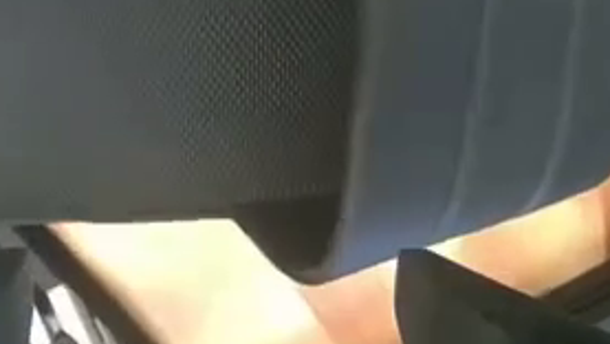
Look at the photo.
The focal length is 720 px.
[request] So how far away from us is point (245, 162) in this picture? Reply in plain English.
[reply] Roughly 16.8 centimeters.
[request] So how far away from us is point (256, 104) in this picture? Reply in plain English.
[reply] 16.0 centimeters.
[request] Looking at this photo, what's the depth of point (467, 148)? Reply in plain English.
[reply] It's roughly 15.7 centimeters from the lens.
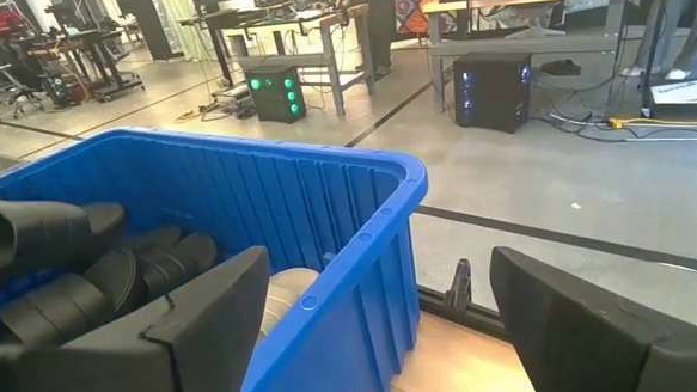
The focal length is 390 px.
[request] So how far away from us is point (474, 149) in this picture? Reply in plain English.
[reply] Roughly 253.9 centimeters.
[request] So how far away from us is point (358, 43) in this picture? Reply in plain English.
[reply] 377.2 centimeters.
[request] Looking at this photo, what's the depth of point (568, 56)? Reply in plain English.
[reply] It's roughly 264.8 centimeters from the lens.
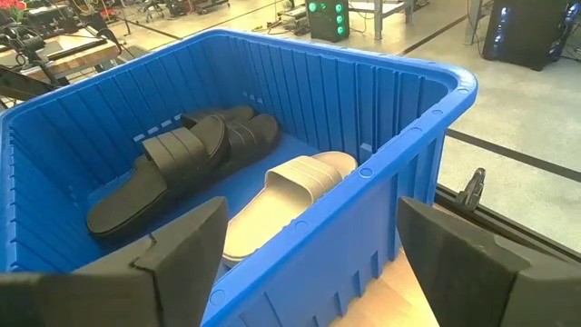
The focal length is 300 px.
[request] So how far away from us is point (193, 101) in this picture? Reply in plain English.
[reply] Roughly 66.8 centimeters.
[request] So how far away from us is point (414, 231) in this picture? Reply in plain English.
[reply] 9.6 centimeters.
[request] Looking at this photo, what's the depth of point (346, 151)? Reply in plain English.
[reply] It's roughly 49.8 centimeters from the lens.
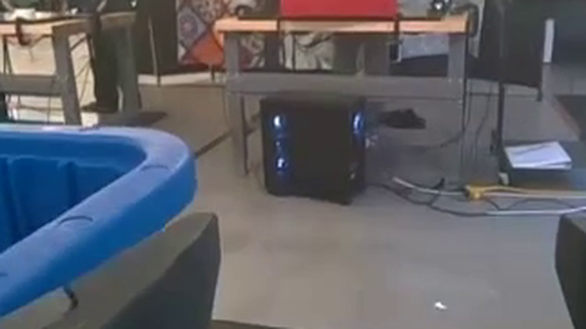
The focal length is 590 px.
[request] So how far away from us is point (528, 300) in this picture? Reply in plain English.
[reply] Roughly 194.2 centimeters.
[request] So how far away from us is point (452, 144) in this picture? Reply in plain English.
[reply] 299.2 centimeters.
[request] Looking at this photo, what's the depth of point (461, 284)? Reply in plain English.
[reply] It's roughly 206.1 centimeters from the lens.
